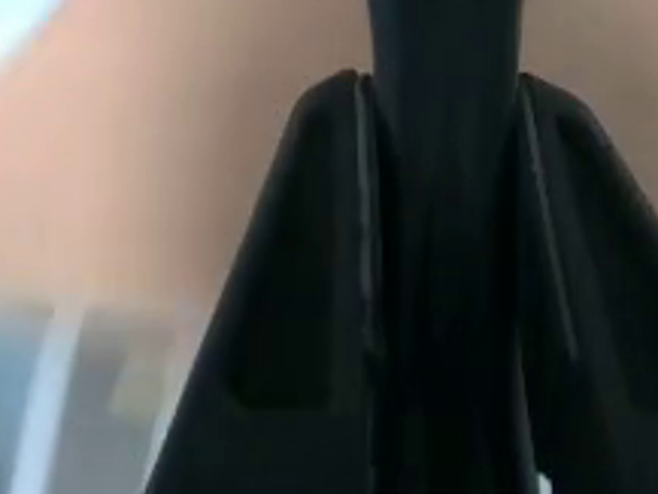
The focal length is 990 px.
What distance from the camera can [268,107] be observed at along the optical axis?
20.9 cm

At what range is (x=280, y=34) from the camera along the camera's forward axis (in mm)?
213

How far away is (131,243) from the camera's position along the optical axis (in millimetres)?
207

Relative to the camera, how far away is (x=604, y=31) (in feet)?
0.65

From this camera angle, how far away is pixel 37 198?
8.42 inches

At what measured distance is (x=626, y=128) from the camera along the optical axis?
0.19m

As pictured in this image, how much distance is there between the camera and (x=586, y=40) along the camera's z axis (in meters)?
0.20
